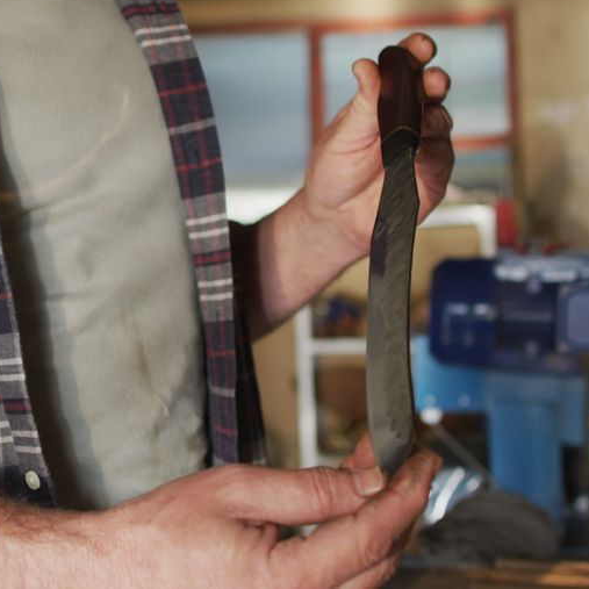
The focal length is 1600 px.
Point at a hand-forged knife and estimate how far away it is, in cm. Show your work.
Position in the image: (393, 264)
Edges: (386, 472), (401, 50)
Span in the image = sqrt((401 - 386)^2 + (472 - 50)^2) = 422 px
Physical span: about 26.8 cm
Depth = focal length * physical span / span in the image = 1600 * 26.8 / 422 = 101.6 cm
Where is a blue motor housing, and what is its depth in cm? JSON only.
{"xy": [536, 314], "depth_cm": 199.5}
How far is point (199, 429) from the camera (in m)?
1.263
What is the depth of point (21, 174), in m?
1.174
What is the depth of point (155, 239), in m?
1.234
